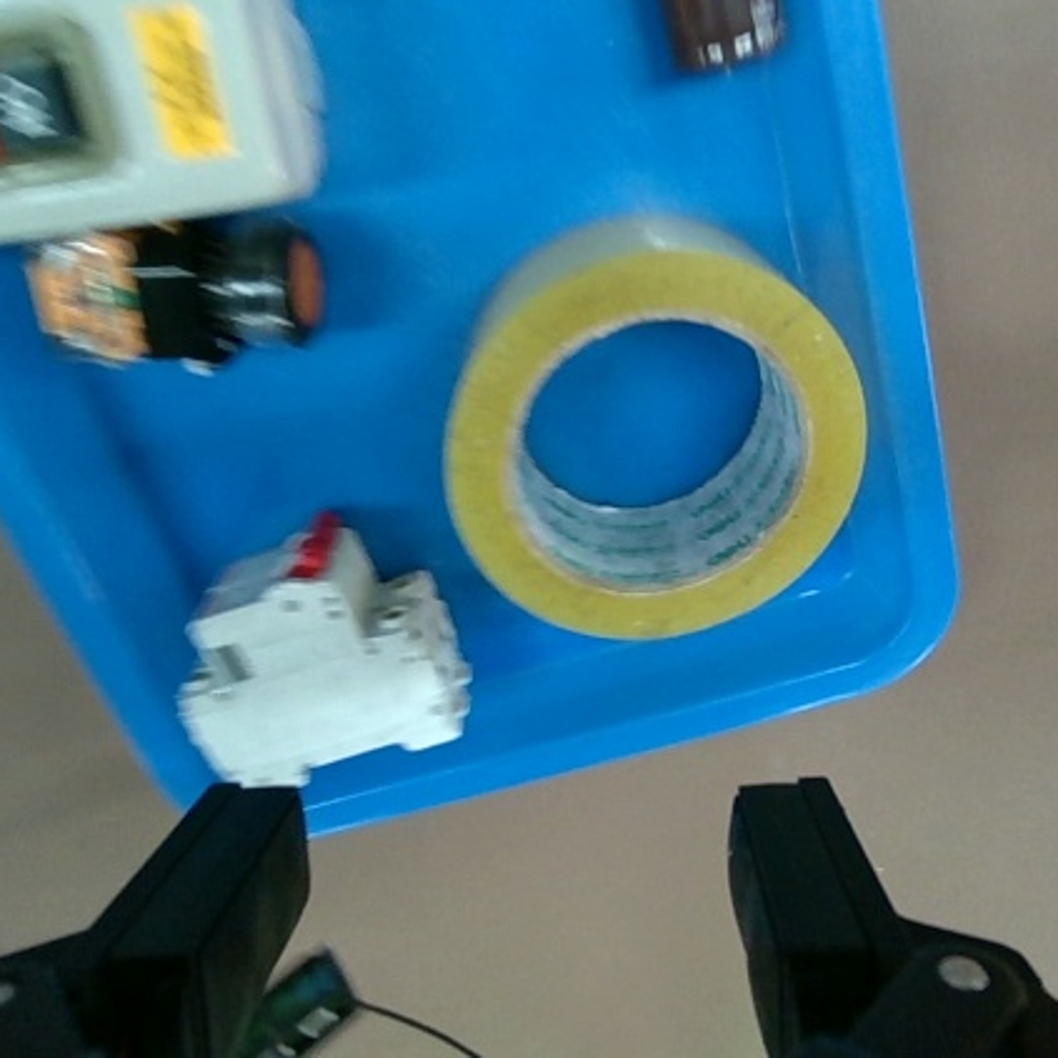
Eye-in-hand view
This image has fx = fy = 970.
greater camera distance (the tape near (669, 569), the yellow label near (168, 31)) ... the tape
